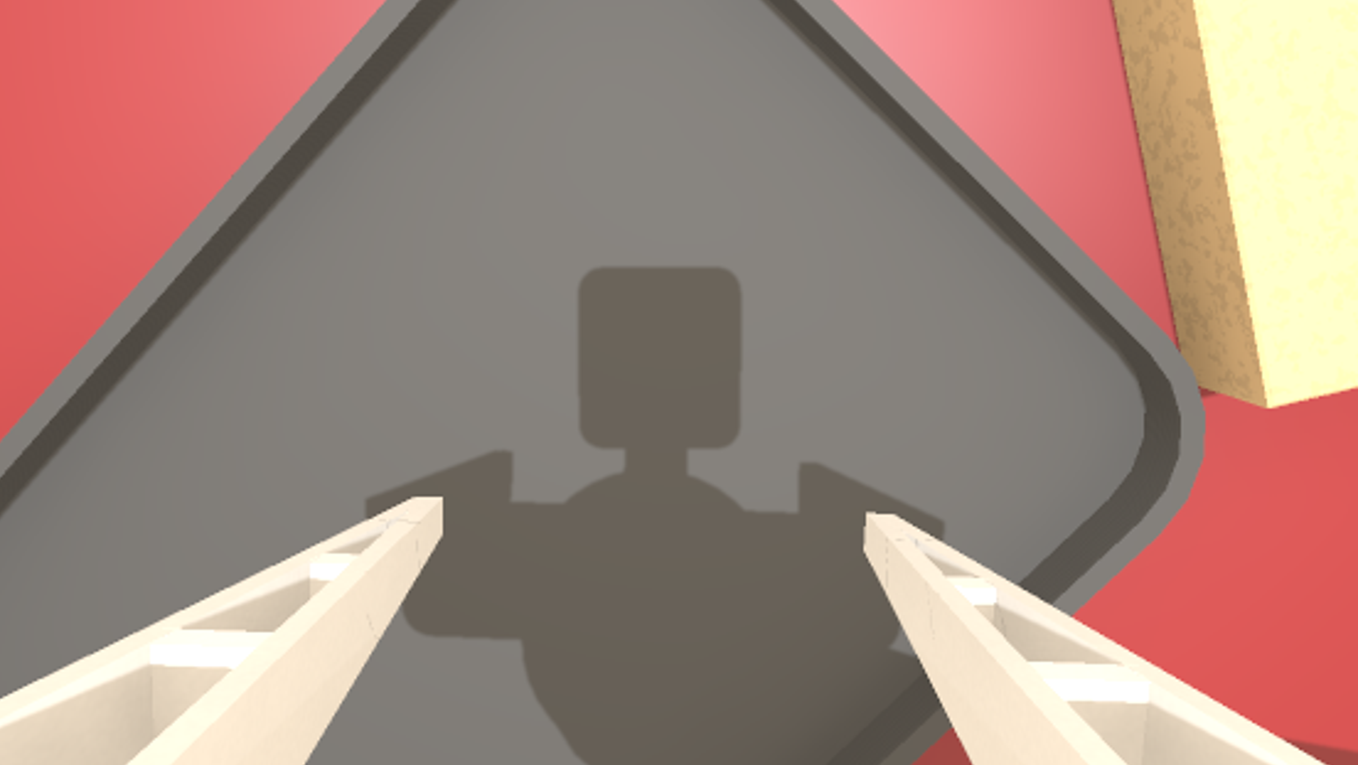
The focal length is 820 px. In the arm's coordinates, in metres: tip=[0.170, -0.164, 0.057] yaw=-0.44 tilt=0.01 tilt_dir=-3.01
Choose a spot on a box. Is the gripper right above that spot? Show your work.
Box: pixel (1292, 84)
Going straight down, the gripper lands at: (660, 419)
Offset right in the picture ~ 0.122 m
Offset up in the picture ~ 0.079 m
Picture right, in the arm's axes = (cos(yaw), sin(yaw)) = (cos(-0.44), sin(-0.44)) = (0.905, -0.426)
Picture up, in the arm's axes = (-sin(yaw), cos(yaw)) = (0.426, 0.905)
Move = offset right * picture right + offset up * picture up = 0.122 * (0.905, -0.426) + 0.079 * (0.426, 0.905) = (0.144, 0.020) m
New position = tip + move = (0.170, -0.164) + (0.144, 0.020) = (0.314, -0.144) m
Length of the move = sqrt(0.144**2 + 0.020**2) = 0.145 m
Lined up (within 0.02 m)? 0.145 >= 0.02, so no
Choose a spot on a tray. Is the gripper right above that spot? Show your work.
Tray: pixel (601, 404)
Going straight down, the gripper lands at: (660, 419)
Offset right in the picture ~ -0.015 m
Offset up in the picture ~ 0.003 m
Picture right, in the arm's axes = (cos(yaw), sin(yaw)) = (cos(-0.44), sin(-0.44)) = (0.905, -0.426)
Picture up, in the arm's axes = (-sin(yaw), cos(yaw)) = (0.426, 0.905)
Move = offset right * picture right + offset up * picture up = -0.015 * (0.905, -0.426) + 0.003 * (0.426, 0.905) = (-0.012, 0.009) m
New position = tip + move = (0.170, -0.164) + (-0.012, 0.009) = (0.158, -0.155) m
Length of the move = sqrt((-0.012)**2 + 0.009**2) = 0.015 m
Lined up (within 0.02 m)? 0.015 < 0.02, so yes
